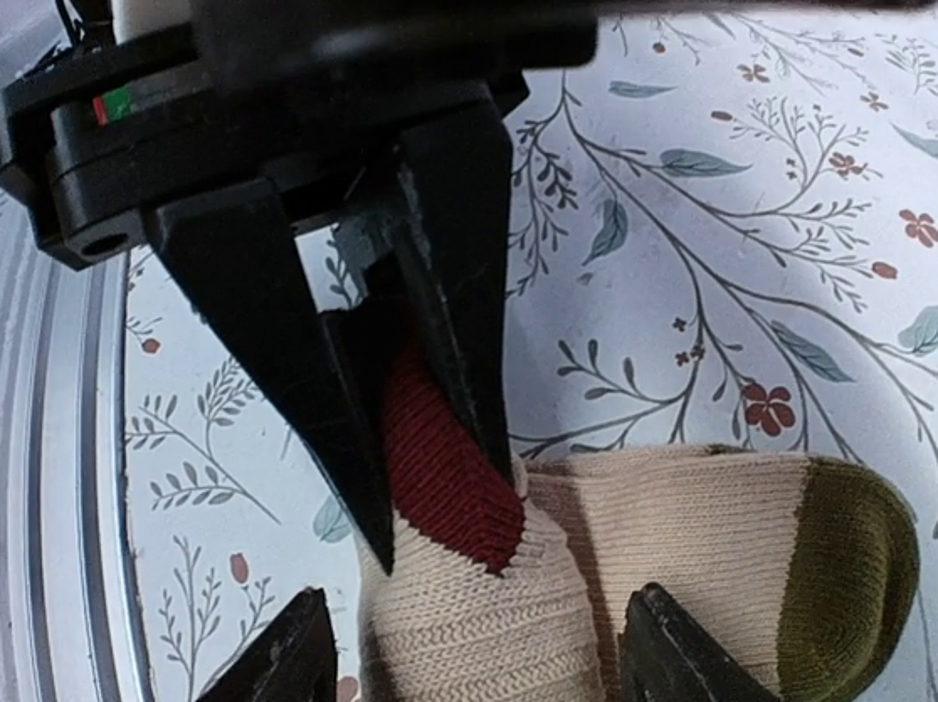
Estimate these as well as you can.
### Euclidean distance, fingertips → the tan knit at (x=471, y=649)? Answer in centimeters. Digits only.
1.1

